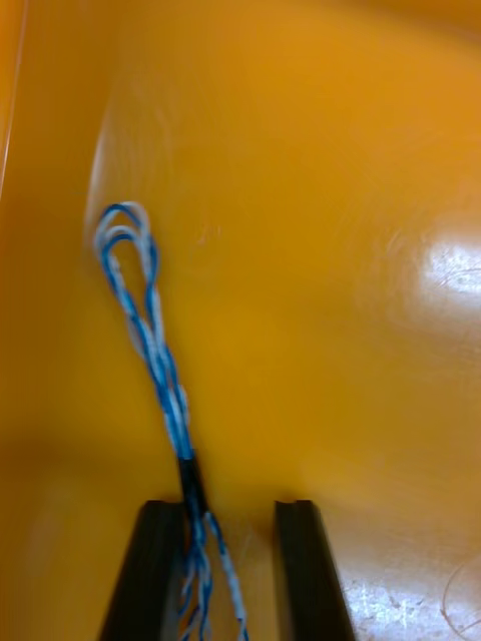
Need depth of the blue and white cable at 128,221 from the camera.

92 mm

